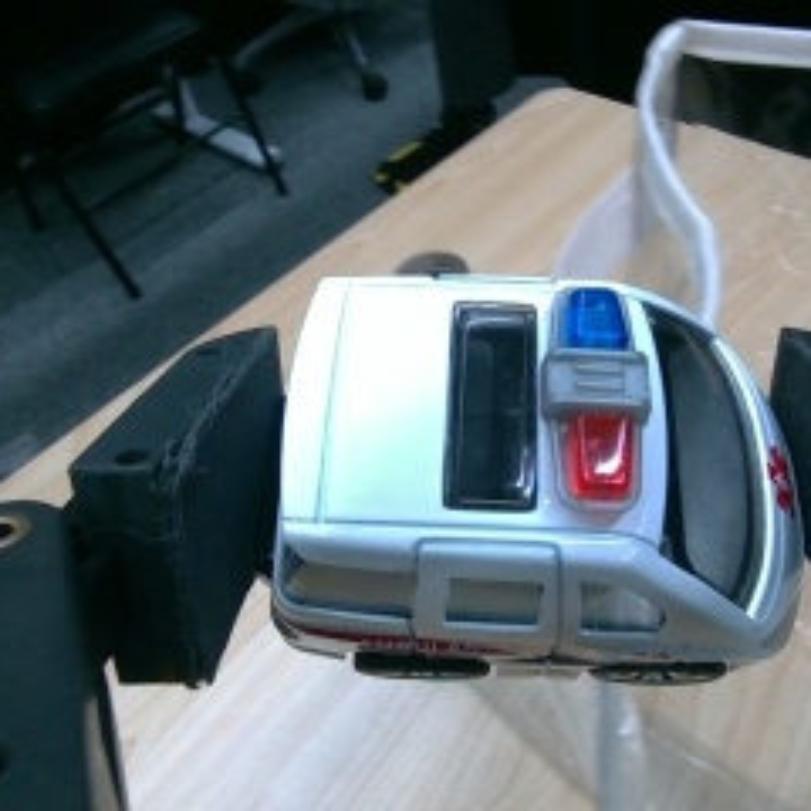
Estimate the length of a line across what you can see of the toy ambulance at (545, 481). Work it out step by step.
Actual size ≈ 6.0 cm
Endpoints: (282, 467), (795, 496)
Size in the image = √((795 − 282)² + (496 − 467)²) = 514 px
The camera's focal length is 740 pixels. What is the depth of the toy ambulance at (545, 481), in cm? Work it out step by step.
Distance from the camera = focal length × actual size / size in the image = 740 × 6.0 / 514 = 8.6 cm
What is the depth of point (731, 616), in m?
0.080
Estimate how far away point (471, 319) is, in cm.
9.1
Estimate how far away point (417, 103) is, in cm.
196.1
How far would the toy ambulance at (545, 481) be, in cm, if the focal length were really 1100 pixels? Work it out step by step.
Distance from the camera = focal length × actual size / size in the image = 1100 × 6.0 / 514 = 12.8 cm
